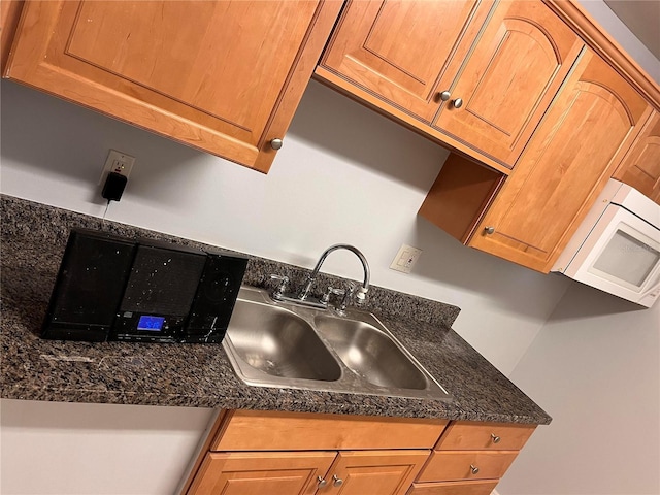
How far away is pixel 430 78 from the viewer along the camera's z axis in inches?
50.1

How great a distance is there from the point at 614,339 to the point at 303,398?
1.84m

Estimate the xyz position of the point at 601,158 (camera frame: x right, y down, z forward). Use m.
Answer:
(0.98, -0.32, 1.69)

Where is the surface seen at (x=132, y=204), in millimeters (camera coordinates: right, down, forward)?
(-582, -126, 1381)

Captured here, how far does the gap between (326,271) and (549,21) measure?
108 centimetres

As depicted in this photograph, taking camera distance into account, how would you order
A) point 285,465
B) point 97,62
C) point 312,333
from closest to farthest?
point 97,62 < point 285,465 < point 312,333

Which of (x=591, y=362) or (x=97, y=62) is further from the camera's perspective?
(x=591, y=362)

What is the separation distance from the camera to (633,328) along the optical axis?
2209mm

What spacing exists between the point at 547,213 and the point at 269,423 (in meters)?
1.22

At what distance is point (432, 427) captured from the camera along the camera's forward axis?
1397mm

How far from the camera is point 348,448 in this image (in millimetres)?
1278

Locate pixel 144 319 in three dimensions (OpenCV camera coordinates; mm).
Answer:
(-418, 162, 1058)

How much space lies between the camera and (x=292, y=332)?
158cm

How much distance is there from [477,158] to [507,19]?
391 millimetres

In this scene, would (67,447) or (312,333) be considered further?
(312,333)

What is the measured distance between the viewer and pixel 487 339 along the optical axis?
7.97 ft

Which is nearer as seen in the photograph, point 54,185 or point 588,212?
point 54,185

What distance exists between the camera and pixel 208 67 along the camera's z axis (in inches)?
39.3

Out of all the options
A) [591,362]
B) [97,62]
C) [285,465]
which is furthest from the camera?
[591,362]

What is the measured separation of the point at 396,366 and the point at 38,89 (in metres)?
1.30

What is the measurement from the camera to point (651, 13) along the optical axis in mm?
1810

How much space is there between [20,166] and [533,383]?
253 cm

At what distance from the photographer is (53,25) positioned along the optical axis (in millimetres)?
848
